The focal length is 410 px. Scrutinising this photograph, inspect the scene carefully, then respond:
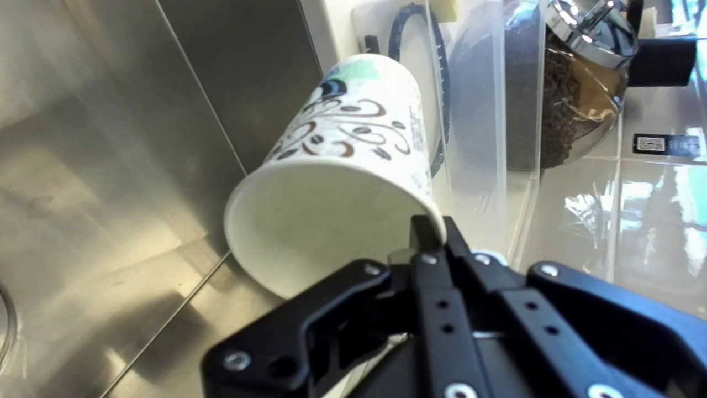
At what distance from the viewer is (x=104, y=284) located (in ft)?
1.118

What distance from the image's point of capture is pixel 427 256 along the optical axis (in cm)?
12.8

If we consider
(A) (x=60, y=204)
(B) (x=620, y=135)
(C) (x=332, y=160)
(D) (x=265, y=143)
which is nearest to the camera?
(C) (x=332, y=160)

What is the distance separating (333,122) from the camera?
0.497ft

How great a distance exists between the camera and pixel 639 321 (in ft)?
0.323

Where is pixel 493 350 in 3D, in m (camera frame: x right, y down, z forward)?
(0.031, 0.034, 0.091)

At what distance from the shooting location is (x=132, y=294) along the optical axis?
1.192 ft

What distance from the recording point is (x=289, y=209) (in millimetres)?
162

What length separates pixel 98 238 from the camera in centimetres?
33.3

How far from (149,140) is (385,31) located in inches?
8.86

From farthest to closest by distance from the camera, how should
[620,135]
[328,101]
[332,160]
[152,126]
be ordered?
[620,135], [152,126], [328,101], [332,160]

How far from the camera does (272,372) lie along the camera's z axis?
0.284 feet

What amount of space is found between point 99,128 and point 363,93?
0.257 metres

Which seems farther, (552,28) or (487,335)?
(552,28)

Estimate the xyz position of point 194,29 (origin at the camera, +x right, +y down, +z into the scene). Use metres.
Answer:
(-0.141, -0.149, 0.355)

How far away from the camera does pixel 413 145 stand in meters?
0.159

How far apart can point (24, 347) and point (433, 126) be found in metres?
0.425

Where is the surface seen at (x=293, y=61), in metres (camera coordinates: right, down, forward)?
(-0.051, -0.112, 0.326)

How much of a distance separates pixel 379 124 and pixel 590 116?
0.446m

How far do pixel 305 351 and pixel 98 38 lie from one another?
0.333m

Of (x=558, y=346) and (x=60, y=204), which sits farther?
(x=60, y=204)

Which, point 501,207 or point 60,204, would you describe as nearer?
point 60,204

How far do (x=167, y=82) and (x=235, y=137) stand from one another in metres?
0.085
